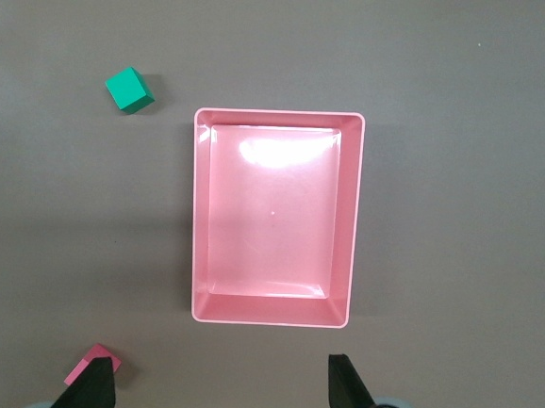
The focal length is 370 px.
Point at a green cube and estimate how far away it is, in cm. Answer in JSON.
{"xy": [131, 93], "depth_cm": 55.6}
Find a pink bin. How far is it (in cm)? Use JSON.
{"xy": [277, 173], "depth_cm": 62.1}
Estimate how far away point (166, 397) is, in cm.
70.0
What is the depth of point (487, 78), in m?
0.580
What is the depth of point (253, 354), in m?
0.678
